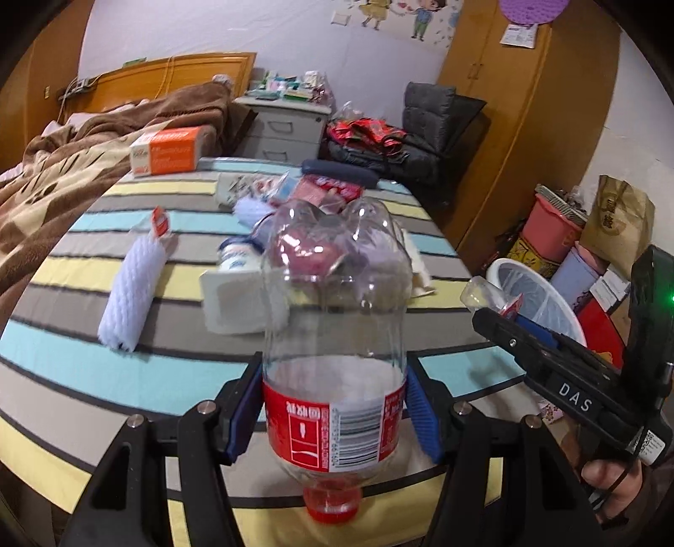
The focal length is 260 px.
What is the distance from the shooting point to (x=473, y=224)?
89.7 centimetres

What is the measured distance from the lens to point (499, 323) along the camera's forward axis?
0.447ft

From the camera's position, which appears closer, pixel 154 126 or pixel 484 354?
pixel 484 354

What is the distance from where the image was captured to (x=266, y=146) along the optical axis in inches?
36.61

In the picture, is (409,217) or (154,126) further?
(154,126)

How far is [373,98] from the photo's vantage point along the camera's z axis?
46.31 inches

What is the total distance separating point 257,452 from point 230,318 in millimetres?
96

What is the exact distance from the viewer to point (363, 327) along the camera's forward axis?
0.284ft

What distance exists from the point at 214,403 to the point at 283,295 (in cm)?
4.5

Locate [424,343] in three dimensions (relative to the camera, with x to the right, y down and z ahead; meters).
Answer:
(0.084, 0.051, 0.225)

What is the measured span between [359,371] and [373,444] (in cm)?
3.1

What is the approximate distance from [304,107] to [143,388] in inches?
41.51

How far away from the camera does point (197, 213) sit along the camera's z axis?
0.943 ft

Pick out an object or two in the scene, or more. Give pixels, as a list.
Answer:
- empty clear cola bottle (333, 337)

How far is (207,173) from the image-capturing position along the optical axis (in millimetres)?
373

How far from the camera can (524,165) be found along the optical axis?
695 millimetres

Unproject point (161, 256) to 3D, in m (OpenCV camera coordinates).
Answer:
(-0.161, -0.031, 0.203)
